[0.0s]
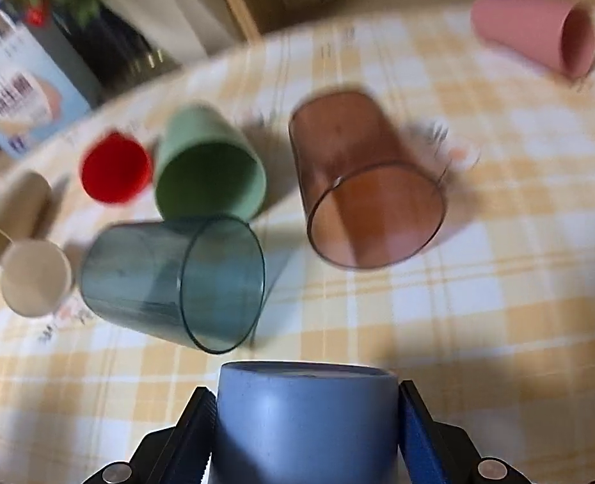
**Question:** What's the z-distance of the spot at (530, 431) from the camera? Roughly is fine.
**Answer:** About 14 centimeters from the camera.

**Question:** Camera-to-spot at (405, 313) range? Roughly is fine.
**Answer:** Looks like 19 centimeters.

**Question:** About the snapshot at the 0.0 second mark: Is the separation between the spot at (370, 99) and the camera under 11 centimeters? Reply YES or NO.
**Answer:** NO.

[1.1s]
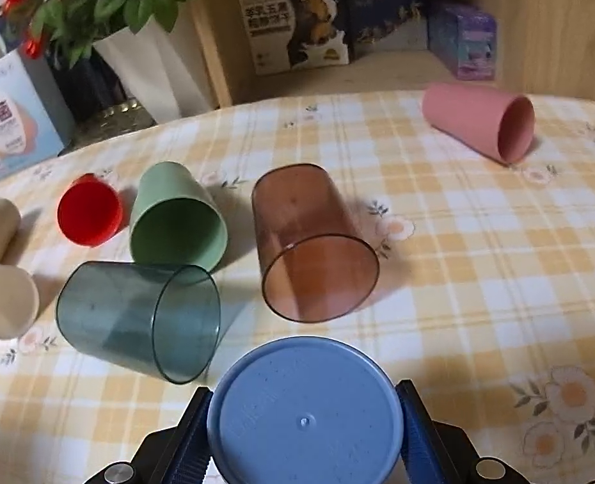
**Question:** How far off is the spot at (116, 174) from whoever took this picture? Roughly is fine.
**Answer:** About 46 centimeters.

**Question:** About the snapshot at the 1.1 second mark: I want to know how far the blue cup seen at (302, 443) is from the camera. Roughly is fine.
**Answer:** The depth is 9 centimeters.

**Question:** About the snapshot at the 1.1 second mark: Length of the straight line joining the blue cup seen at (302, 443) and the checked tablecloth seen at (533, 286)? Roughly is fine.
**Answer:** Close to 22 centimeters.

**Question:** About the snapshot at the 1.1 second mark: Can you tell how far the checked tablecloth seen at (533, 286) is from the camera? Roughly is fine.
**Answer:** It's about 24 centimeters away.

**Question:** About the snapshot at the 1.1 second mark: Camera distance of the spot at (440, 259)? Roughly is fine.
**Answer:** The spot at (440, 259) sits about 27 centimeters away.

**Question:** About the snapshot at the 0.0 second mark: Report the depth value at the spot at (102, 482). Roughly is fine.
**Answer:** Close to 6 centimeters.

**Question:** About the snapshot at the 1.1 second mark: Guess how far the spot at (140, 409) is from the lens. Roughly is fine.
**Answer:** I'd estimate 22 centimeters.

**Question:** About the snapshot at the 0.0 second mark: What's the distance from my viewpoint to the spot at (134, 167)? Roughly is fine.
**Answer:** It's roughly 35 centimeters from the lens.

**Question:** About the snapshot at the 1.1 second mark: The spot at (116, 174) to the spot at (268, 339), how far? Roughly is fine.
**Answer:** The distance is about 34 centimeters.

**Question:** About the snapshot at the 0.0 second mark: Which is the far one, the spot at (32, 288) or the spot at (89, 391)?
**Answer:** the spot at (32, 288)

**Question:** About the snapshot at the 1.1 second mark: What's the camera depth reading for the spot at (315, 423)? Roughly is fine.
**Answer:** Close to 9 centimeters.

